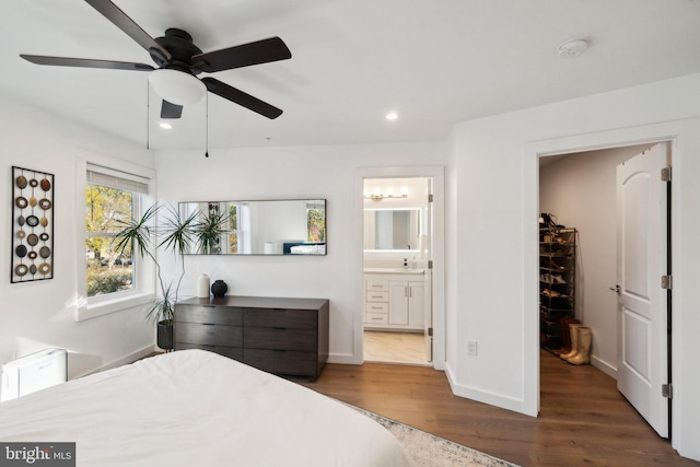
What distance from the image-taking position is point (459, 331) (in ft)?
8.63

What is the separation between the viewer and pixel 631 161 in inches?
96.0

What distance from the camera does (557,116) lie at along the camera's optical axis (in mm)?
2240

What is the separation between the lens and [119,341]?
308cm

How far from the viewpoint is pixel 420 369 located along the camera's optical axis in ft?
10.3

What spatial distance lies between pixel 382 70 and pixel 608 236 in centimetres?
307

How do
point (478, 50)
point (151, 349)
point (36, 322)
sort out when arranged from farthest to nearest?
point (151, 349) → point (36, 322) → point (478, 50)

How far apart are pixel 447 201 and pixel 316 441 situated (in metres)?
2.58

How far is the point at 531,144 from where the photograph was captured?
2.34 meters

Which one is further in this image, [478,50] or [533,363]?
[533,363]

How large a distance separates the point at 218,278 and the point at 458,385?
2.78 meters

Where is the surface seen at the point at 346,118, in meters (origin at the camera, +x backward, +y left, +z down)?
(-2.58, 0.03, -1.01)

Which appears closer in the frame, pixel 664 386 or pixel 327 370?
pixel 664 386

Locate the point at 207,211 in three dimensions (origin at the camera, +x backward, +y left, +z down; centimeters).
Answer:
(-342, 166, -25)

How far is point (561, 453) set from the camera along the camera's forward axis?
1892 mm

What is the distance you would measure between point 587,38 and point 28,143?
3.87 metres

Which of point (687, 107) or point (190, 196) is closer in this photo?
point (687, 107)

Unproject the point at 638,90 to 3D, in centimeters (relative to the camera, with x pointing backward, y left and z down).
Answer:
(-199, -195, -97)

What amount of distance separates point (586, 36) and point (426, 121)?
1.24 meters

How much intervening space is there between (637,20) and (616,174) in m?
1.89

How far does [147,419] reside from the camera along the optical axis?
3.64 feet

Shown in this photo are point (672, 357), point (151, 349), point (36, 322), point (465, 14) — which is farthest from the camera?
point (151, 349)

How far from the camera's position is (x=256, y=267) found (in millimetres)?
3393
